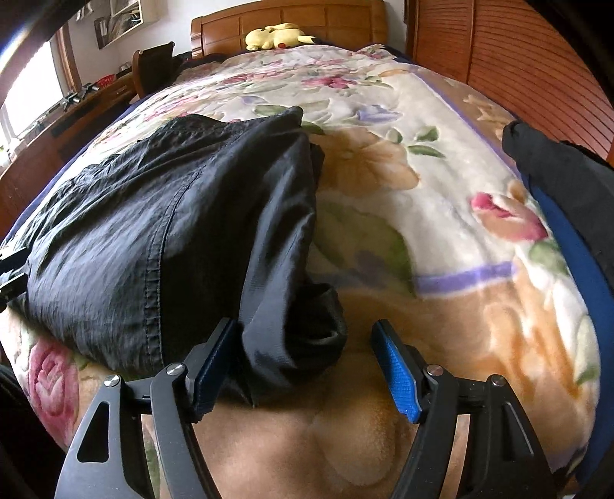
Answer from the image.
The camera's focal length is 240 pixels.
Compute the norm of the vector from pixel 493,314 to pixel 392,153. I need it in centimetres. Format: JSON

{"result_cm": 20.9}

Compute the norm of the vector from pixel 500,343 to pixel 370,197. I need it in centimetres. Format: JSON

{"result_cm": 15.9}

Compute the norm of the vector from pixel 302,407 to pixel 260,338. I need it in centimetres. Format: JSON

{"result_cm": 4.7}

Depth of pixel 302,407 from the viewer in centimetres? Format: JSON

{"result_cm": 10.6}

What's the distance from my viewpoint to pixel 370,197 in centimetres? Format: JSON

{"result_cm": 20.1}

